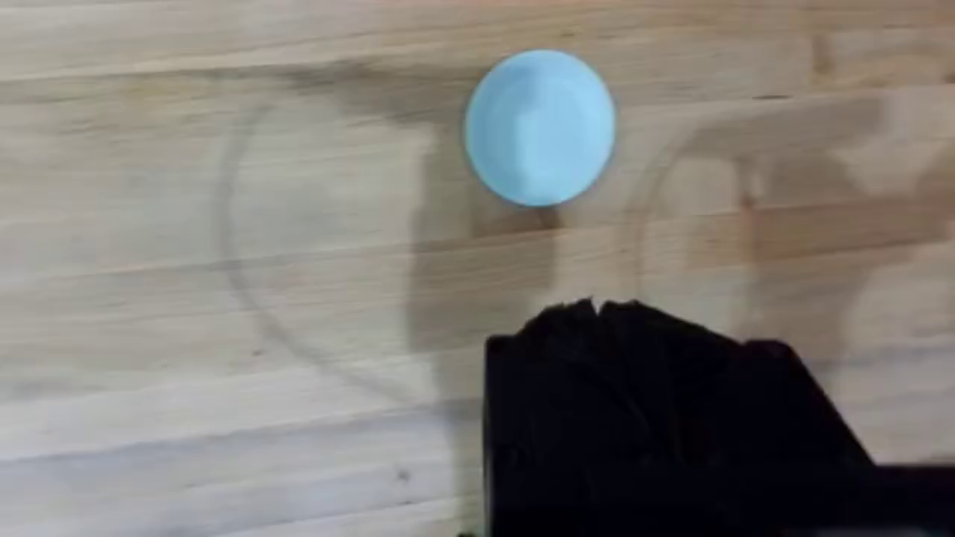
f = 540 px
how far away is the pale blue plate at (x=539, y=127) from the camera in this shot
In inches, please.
16.4
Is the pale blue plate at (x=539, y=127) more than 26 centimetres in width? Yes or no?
no
